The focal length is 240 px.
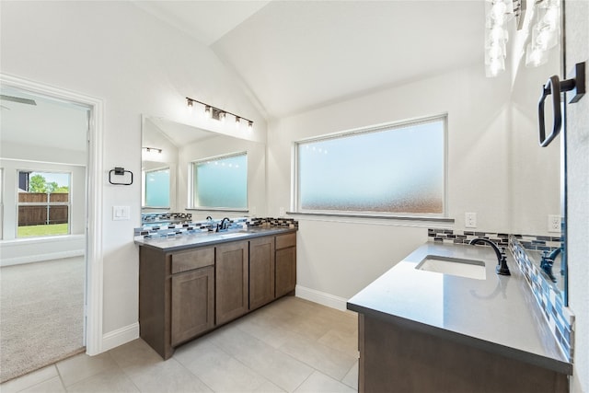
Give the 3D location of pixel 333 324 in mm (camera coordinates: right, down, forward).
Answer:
(402, 1315, 2516)

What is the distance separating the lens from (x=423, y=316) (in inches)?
34.9

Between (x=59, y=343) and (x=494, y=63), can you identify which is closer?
(x=494, y=63)

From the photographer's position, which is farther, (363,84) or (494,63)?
(363,84)

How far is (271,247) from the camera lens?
9.53 ft

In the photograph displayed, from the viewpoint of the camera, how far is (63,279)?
12.6 feet

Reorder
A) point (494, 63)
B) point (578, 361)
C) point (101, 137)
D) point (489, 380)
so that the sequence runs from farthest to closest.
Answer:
point (101, 137) → point (494, 63) → point (489, 380) → point (578, 361)

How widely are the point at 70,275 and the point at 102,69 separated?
3694 millimetres

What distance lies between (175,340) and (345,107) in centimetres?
285

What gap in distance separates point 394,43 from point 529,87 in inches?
46.7

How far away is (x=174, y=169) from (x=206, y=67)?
1.24 m

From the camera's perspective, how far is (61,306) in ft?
9.52

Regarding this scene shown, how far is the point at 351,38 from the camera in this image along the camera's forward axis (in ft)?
7.36

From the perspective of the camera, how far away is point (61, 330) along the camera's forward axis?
2.34m

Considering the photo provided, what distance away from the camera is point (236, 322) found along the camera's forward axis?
8.32 feet

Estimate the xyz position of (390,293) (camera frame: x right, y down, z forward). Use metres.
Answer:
(0.43, 0.43, 1.09)

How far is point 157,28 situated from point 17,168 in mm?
4699

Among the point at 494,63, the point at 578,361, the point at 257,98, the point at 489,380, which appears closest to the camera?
the point at 578,361

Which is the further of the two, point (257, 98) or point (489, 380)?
point (257, 98)

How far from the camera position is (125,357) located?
197 centimetres

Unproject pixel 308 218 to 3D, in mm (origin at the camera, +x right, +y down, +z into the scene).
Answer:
(184, 285, 3154)

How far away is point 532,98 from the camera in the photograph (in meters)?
1.34

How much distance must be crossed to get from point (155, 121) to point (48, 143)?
4.06 metres
